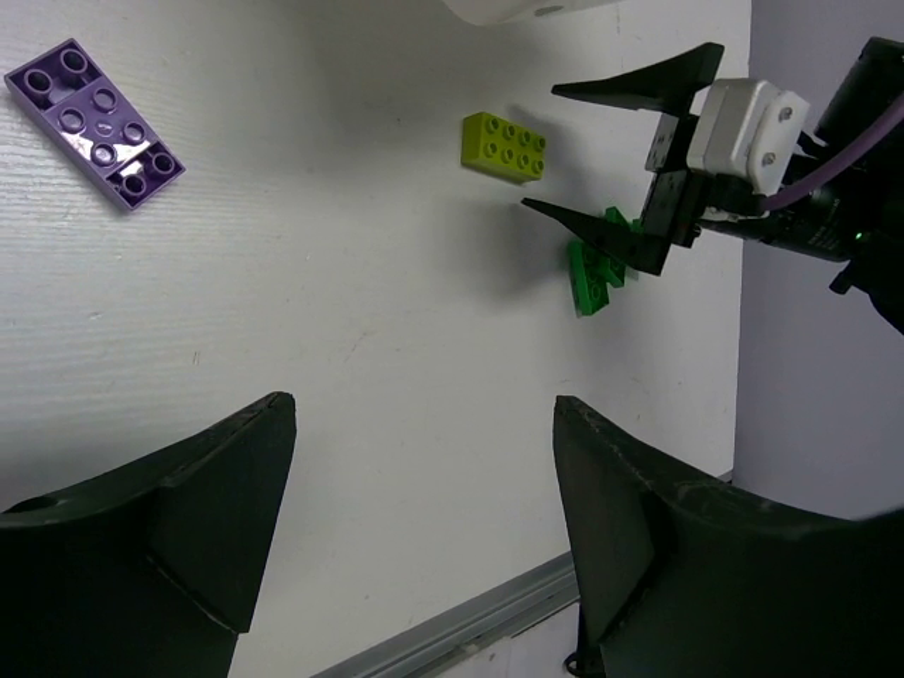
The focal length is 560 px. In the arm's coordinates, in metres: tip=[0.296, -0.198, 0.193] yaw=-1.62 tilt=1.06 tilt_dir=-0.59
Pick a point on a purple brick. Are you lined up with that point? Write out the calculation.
Purple brick: pixel (93, 123)
Going straight down, the gripper lands at: (199, 367)
Offset right in the picture ≈ -0.048 m
Offset up in the picture ≈ 0.106 m
Picture right, in the arm's axes = (cos(yaw), sin(yaw)) = (cos(-1.62), sin(-1.62)) = (-0.049, -0.999)
Picture up, in the arm's axes = (-sin(yaw), cos(yaw)) = (0.999, -0.049)
Move = offset right × picture right + offset up × picture up = -0.048 × (-0.049, -0.999) + 0.106 × (0.999, -0.049) = (0.108, 0.043) m
Goal = tip + move = (0.296, -0.198) + (0.108, 0.043) = (0.404, -0.155) m
Length of the move = √(0.108² + 0.043²) = 0.116 m
Lined up (within 0.02 m)? 0.116 ≥ 0.02, so no
